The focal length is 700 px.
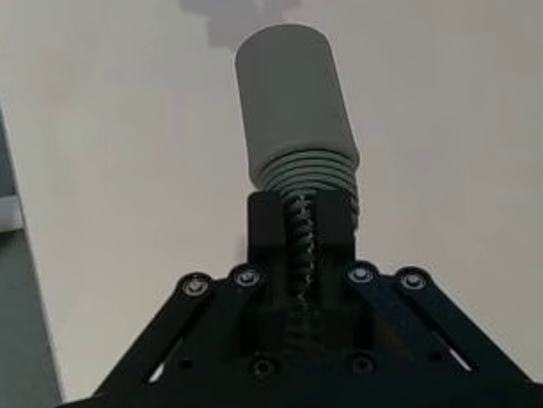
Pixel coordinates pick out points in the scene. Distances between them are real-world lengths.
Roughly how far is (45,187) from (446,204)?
21.5 cm

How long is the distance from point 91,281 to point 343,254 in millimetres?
198

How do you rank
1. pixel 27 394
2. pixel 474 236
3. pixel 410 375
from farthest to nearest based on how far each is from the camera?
1. pixel 27 394
2. pixel 474 236
3. pixel 410 375

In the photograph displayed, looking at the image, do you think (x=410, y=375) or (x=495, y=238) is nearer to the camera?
(x=410, y=375)

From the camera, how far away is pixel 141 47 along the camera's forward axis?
0.41 metres

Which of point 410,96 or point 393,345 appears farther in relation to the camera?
point 410,96

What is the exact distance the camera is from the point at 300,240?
0.523ft

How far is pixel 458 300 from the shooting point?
36.1 centimetres

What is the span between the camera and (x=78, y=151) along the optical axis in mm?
361

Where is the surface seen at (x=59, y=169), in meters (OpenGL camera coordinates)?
(-0.108, 0.018, -0.354)

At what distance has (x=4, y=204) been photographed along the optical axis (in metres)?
1.14

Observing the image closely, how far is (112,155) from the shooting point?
364 millimetres

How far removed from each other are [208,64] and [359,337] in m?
0.29

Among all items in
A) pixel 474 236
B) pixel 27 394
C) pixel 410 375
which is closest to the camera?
pixel 410 375

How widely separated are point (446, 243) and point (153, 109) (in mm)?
175

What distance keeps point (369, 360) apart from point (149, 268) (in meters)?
0.22

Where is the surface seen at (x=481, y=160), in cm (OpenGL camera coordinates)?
(12.4, 2.6, -41.3)

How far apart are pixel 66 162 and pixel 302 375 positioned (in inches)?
10.47

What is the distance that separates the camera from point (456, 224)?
15.20 inches

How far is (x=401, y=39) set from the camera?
46.0 centimetres

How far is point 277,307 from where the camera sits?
14.8cm

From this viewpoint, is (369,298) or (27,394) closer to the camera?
(369,298)

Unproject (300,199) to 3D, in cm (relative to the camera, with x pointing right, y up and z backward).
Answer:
(0.7, 0.1, -16.3)
